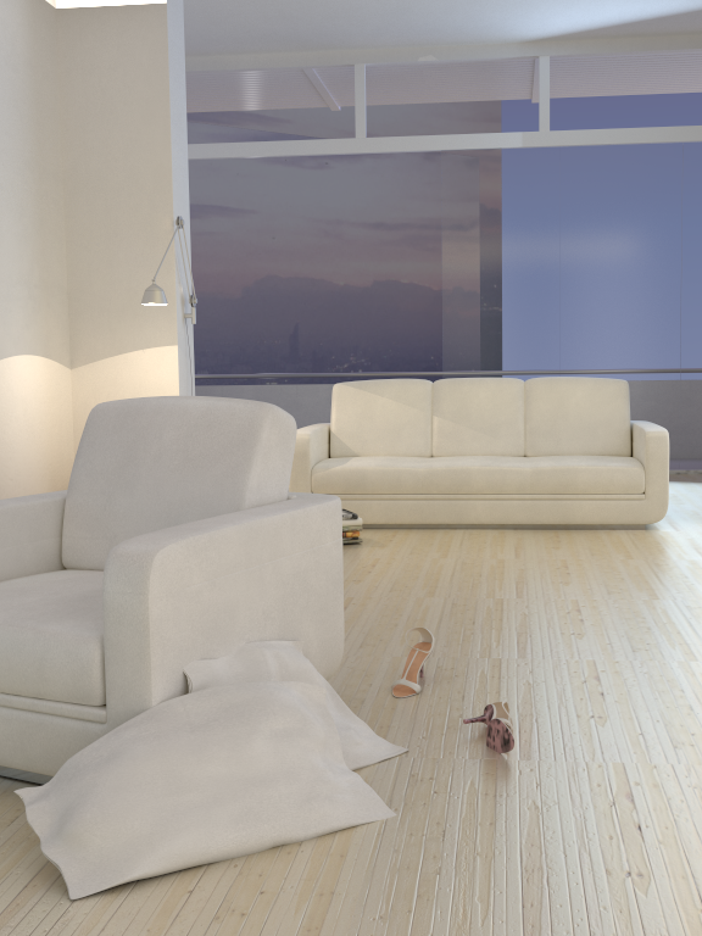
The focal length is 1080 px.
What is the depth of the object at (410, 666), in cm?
317.7
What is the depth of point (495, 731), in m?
2.66
